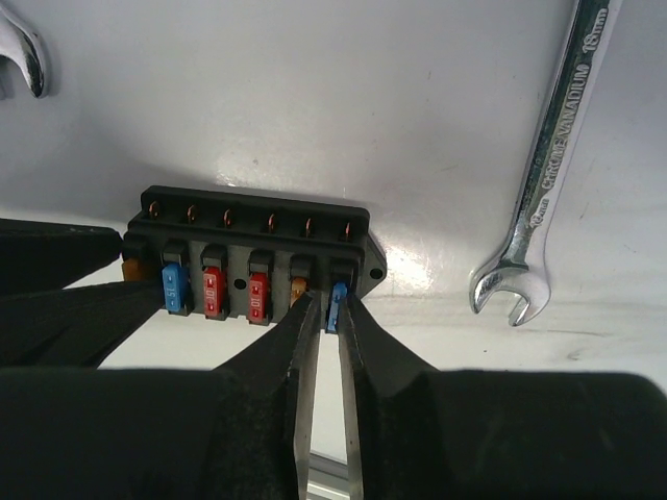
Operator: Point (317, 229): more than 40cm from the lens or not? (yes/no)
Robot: No
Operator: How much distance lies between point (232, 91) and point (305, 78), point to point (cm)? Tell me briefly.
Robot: Estimated: 2.8cm.
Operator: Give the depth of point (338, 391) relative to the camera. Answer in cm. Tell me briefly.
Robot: It's roughly 22.5cm from the lens.
